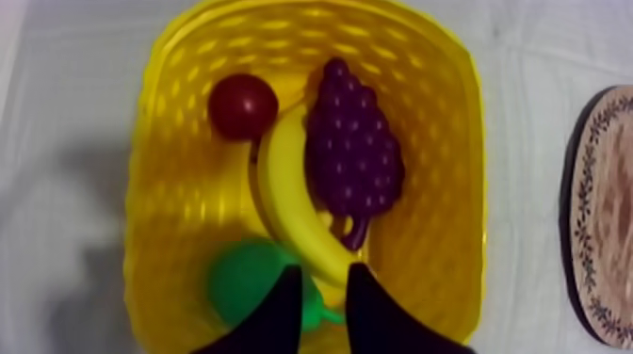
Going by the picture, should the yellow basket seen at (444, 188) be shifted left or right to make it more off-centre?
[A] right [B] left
A
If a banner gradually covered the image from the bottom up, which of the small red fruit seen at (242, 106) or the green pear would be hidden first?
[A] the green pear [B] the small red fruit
A
